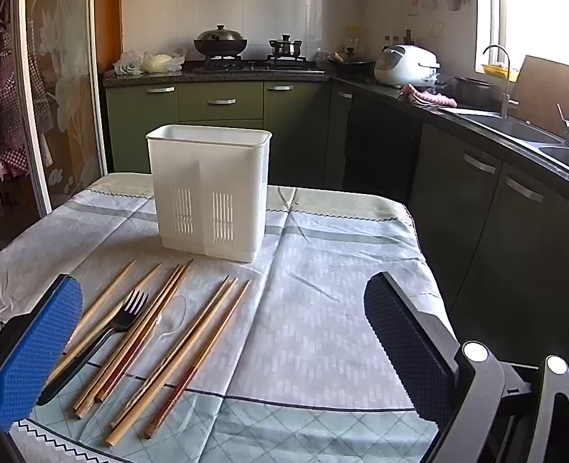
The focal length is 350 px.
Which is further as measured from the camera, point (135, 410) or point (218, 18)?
point (218, 18)

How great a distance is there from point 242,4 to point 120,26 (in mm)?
840

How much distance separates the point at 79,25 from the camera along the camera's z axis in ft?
3.753

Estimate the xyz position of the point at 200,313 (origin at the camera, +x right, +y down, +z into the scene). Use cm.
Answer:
(-8.6, 8.8, 35.5)

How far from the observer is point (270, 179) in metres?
2.064

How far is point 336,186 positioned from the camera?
6.485ft

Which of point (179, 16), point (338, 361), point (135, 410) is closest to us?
point (135, 410)

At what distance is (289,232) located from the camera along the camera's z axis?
0.505 m

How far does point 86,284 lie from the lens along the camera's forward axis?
0.366 metres

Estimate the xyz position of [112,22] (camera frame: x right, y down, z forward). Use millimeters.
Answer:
(-1009, -1266, 1639)

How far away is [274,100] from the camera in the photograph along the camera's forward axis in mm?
1805

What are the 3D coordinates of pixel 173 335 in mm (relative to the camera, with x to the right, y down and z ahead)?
(-105, 106, 323)

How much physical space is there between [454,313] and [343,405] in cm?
90.6

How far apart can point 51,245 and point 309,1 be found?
233.5cm

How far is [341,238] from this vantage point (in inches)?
19.87

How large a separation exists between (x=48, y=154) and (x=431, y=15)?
6.584ft

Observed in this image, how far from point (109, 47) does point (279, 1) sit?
3.891ft

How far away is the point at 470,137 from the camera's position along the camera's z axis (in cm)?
88.3

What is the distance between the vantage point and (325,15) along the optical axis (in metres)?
2.107

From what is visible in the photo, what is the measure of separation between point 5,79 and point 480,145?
5.143ft

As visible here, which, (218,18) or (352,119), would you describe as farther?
(218,18)

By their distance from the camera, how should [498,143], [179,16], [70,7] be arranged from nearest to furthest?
[498,143], [70,7], [179,16]

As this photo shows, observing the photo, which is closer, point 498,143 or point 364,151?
point 498,143
